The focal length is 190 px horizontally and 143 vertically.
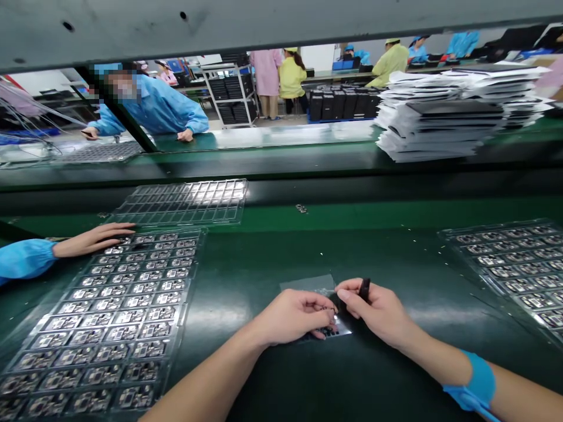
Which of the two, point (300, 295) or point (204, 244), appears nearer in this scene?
point (300, 295)

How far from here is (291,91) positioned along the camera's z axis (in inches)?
120.68

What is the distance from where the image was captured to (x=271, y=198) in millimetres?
616

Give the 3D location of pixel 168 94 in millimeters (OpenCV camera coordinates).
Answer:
(-580, -794, 965)

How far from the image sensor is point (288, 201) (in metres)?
0.592

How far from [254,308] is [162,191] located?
599mm

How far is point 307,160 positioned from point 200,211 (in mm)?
606

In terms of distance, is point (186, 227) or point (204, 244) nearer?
point (204, 244)

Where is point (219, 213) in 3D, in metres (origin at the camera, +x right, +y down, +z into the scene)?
(-0.182, 0.009, 0.552)

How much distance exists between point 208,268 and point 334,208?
38.7 centimetres

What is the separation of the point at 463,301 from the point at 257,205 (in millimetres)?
527

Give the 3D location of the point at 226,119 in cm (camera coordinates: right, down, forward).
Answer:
(-89.1, -197.3, 306.3)

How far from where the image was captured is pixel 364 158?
869mm

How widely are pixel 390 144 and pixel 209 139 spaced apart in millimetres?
1094

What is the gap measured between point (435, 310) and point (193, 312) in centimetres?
42.8

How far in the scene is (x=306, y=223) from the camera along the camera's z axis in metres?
0.489

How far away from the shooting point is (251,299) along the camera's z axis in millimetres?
349

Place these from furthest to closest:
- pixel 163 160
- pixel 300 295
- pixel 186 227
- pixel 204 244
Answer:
pixel 163 160, pixel 186 227, pixel 204 244, pixel 300 295

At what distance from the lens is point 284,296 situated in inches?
10.80

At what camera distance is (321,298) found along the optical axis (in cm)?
28.7

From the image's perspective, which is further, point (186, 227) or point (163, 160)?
point (163, 160)

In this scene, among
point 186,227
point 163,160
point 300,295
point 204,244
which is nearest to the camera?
point 300,295

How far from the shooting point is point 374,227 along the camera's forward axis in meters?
0.463
